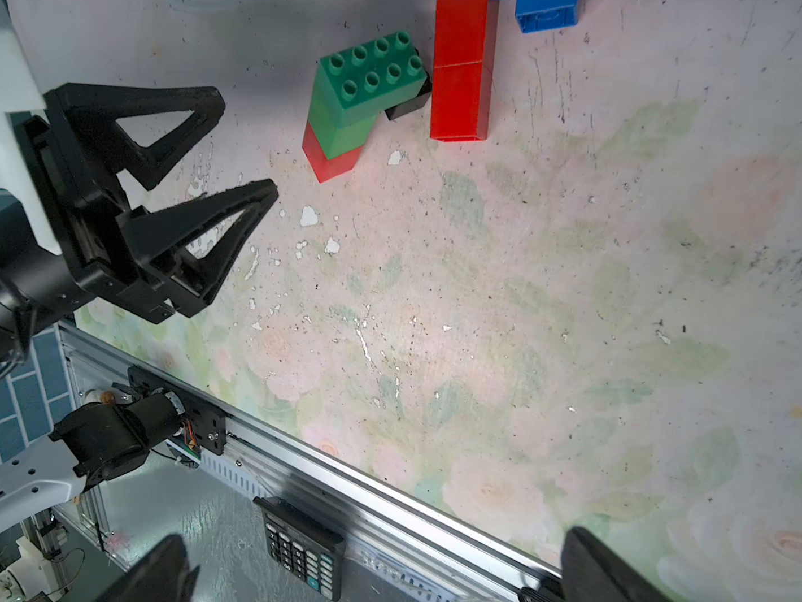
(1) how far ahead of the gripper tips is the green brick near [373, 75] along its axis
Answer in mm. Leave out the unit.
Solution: 215
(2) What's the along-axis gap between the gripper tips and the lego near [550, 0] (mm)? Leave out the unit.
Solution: 203
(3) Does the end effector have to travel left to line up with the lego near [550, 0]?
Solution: No
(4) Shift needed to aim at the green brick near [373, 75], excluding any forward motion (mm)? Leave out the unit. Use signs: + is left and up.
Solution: [-2, +113]
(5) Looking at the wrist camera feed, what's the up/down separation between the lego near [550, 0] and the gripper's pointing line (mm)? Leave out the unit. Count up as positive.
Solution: +145
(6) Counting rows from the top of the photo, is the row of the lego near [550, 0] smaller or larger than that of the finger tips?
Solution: Smaller
